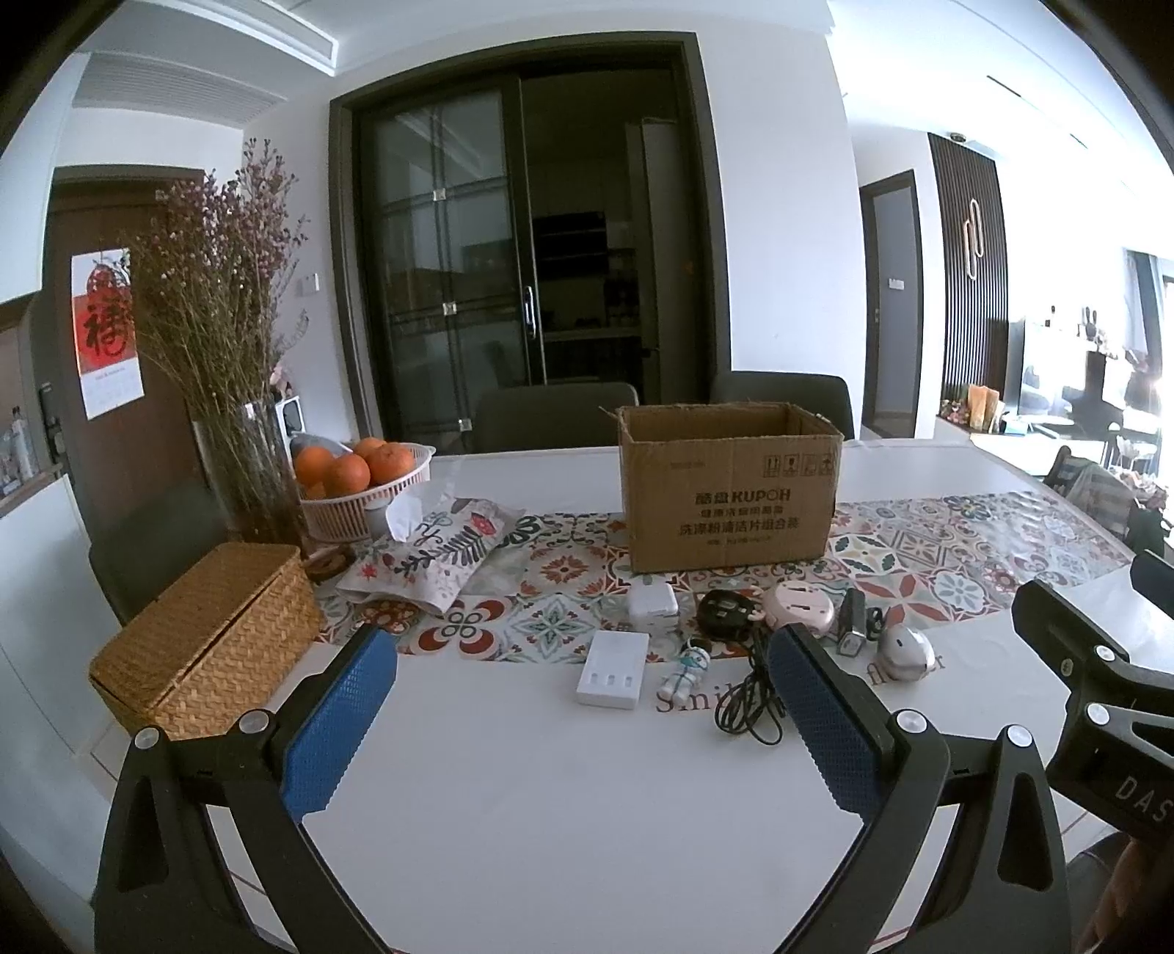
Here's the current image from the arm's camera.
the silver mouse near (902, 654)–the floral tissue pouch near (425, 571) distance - 44.9 cm
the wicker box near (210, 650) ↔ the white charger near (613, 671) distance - 34.1 cm
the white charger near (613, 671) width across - 4.8 cm
